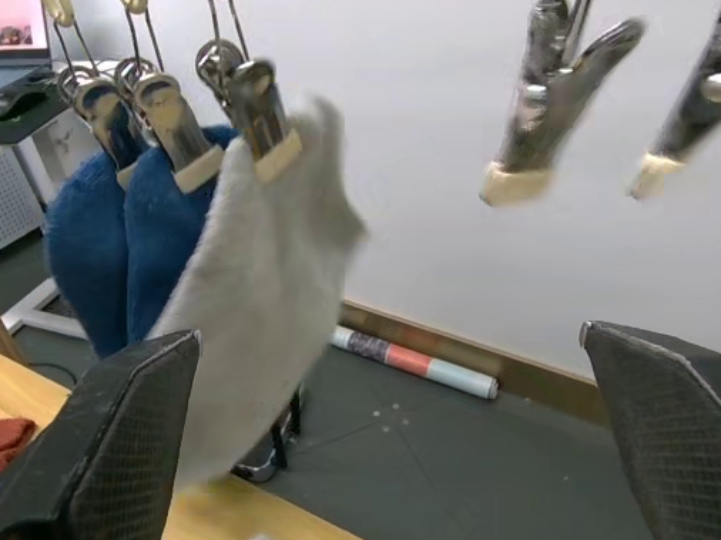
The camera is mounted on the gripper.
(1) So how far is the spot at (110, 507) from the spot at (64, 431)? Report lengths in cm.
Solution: 1.1
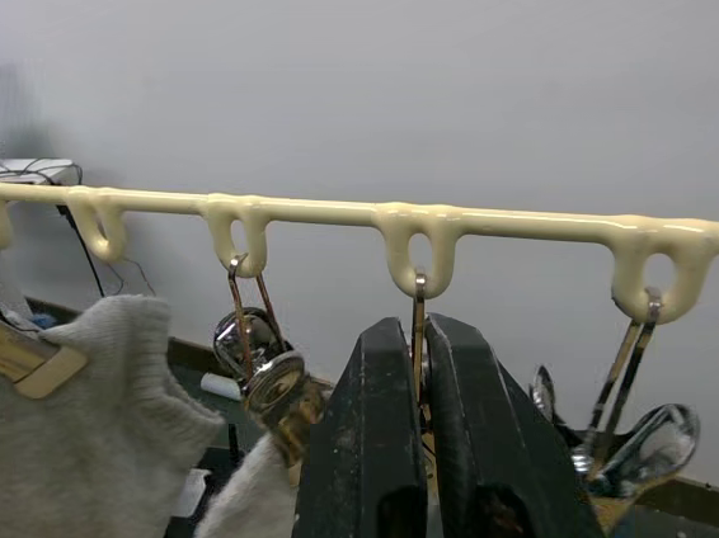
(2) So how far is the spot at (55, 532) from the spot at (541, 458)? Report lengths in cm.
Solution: 17.0
